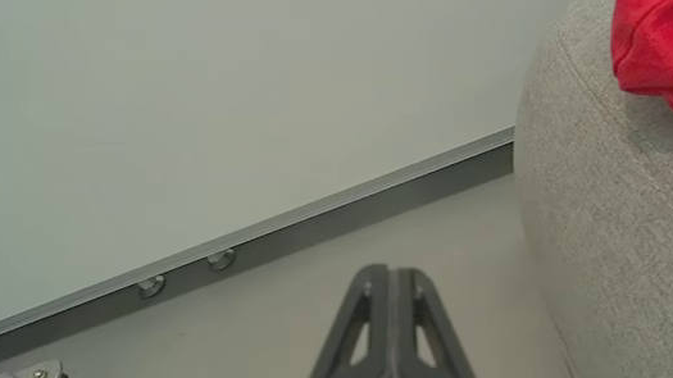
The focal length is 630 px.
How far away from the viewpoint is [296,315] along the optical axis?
716mm

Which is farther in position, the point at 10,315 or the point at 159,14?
the point at 10,315

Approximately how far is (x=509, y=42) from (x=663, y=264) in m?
0.45

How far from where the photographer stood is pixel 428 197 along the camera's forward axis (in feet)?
2.55

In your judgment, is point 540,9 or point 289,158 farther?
point 289,158

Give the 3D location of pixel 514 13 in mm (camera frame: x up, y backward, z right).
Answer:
(174, -626, 179)

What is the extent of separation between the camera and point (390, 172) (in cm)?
72.4

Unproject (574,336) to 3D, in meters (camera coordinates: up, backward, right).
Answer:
(-0.081, -0.332, 0.131)

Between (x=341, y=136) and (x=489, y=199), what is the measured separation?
0.19 meters

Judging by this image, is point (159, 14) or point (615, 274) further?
point (159, 14)

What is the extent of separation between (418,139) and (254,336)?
293 mm

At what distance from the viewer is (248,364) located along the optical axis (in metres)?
0.69

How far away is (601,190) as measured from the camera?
0.904 ft

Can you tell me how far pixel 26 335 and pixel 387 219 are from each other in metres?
0.54

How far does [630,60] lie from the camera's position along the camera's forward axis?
0.763 ft

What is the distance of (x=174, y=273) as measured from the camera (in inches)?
34.25

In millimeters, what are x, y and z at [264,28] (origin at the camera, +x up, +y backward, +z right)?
(152, -615, -67)

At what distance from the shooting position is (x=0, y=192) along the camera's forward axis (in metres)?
0.69

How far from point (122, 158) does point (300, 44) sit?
0.23 meters

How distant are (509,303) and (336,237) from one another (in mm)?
254

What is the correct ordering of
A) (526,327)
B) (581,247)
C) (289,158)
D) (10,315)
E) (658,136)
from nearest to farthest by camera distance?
(658,136), (581,247), (526,327), (289,158), (10,315)

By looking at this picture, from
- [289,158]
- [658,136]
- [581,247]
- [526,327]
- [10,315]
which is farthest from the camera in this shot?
[10,315]

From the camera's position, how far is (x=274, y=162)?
702 millimetres
